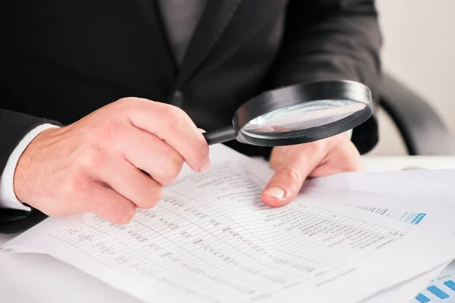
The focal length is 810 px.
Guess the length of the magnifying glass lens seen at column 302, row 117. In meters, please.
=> 0.092 meters, roughly.
